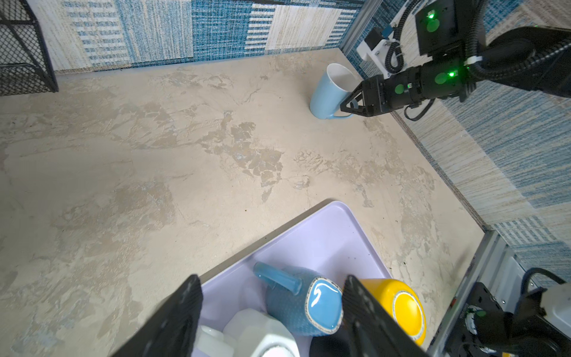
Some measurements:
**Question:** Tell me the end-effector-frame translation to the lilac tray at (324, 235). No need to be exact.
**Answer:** Right 4 in, down 7 in, forward 9 in

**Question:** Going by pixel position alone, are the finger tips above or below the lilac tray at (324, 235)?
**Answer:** Below

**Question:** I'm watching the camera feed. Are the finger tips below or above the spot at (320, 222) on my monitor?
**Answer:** Below

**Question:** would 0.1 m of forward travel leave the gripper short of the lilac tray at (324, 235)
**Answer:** Yes

